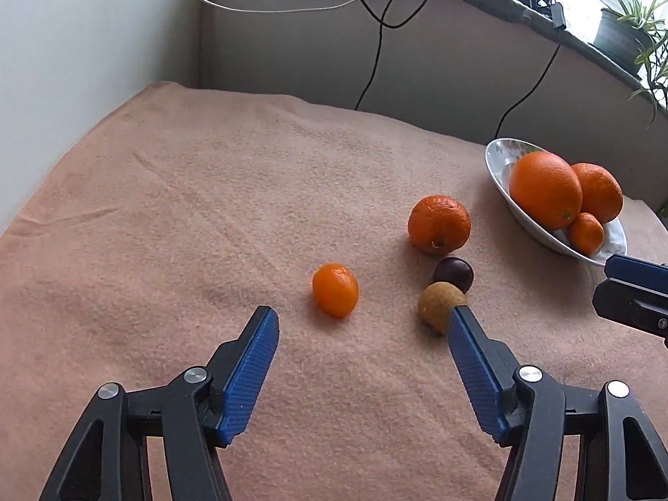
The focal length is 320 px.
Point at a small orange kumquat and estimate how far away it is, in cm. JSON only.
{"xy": [335, 290], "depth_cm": 15.9}
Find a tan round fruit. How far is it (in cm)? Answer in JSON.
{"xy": [440, 301], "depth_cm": 16.2}
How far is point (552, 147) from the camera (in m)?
0.514
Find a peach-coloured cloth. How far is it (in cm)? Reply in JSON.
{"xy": [160, 220], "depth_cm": 17.4}
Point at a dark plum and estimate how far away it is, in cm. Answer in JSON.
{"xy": [452, 272], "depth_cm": 18.4}
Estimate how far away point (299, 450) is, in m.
0.110
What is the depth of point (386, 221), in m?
0.224
